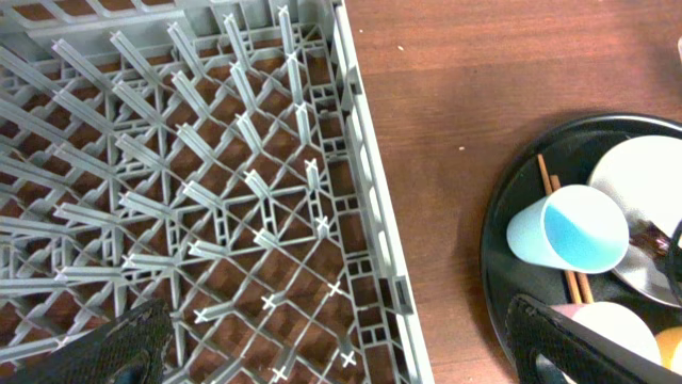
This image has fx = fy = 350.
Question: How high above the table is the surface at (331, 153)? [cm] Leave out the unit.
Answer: 1.6

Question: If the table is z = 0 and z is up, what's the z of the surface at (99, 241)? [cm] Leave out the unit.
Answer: 1.7

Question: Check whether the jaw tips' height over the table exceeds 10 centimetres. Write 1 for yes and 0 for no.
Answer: 1

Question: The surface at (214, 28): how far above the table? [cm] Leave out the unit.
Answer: 2.5

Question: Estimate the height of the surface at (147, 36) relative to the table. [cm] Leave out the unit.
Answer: 3.5

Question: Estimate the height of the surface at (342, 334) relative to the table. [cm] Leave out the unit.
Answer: 1.6

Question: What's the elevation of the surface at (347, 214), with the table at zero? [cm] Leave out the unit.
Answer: 1.6

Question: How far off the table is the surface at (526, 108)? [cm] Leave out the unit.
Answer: 0.0

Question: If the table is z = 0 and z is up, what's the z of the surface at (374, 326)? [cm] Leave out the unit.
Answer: 1.8

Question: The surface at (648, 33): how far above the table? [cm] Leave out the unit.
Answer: 0.0

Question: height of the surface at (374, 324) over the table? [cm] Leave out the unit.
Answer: 1.5

